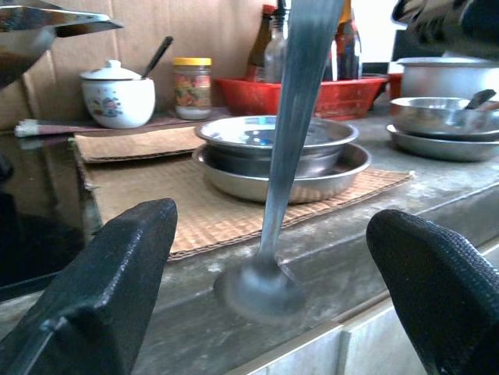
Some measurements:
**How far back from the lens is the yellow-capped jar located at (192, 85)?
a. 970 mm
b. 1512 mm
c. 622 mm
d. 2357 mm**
c

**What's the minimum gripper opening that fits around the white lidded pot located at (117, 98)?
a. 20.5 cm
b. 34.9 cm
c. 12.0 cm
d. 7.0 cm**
c

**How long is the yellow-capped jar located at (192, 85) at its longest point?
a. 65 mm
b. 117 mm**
b

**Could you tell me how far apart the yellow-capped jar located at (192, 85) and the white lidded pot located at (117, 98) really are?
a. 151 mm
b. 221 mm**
a

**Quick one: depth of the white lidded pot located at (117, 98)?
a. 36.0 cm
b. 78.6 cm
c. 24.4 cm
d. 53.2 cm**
d

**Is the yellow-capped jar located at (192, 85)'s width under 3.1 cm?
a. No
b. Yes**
a

